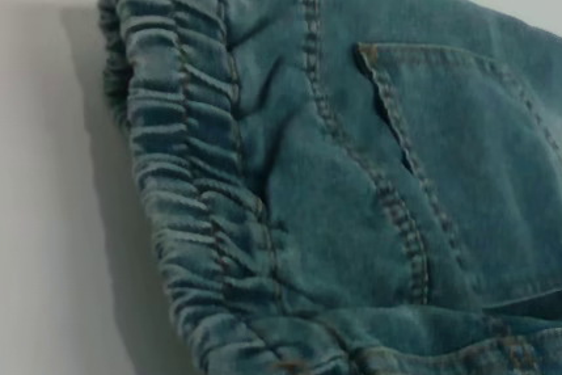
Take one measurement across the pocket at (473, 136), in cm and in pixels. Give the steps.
Real size ≈ 11.8 cm
Opposite edges: (425, 45), (555, 290)
Size in pixels = √((555 - 425)² + (290 - 45)²) = 277 px
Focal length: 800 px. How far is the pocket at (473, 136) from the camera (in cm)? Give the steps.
Distance = focal length × real size / size in pixels = 800 × 11.8 / 277 = 34.1 cm
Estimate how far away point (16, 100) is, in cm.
22.7
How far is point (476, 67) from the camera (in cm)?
36.7
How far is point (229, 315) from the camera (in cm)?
21.8
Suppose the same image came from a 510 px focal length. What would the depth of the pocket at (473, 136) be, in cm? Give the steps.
Distance = focal length × real size / size in pixels = 510 × 11.8 / 277 = 21.7 cm
